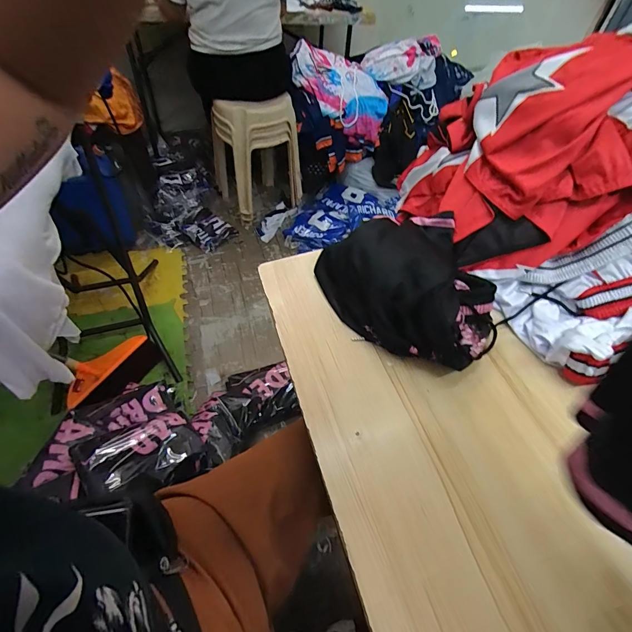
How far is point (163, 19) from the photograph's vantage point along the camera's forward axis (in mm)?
1323

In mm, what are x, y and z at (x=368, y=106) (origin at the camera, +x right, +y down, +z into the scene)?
(230, -926, 1567)

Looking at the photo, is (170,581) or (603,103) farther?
(603,103)

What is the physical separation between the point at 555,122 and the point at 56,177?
83.5 centimetres

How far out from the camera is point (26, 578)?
15.7cm

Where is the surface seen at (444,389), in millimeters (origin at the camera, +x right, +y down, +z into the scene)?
(178, 101, 490)

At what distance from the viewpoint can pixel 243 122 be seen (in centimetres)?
139.4

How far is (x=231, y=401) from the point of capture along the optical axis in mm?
1069

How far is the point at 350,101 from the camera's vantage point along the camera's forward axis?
1499mm

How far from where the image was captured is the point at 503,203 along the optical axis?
1.727 feet

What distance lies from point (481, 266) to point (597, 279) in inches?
6.15

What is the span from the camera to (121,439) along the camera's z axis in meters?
0.846

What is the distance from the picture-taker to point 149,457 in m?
0.838

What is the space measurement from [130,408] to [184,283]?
25.38 inches

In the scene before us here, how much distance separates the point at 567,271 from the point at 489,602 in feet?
1.436

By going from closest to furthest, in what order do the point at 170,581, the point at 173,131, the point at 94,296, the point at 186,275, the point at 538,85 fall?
1. the point at 170,581
2. the point at 538,85
3. the point at 94,296
4. the point at 186,275
5. the point at 173,131

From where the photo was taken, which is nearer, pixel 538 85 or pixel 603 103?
pixel 603 103

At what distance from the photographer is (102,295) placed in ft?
4.459

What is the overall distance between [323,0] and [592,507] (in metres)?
1.998

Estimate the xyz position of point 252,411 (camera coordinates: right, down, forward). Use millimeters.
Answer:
(-190, 285, 1058)

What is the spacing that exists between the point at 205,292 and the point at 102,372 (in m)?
0.506

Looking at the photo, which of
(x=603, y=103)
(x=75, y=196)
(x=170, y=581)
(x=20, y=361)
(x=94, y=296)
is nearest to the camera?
(x=170, y=581)

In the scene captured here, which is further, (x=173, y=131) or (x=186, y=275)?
(x=173, y=131)
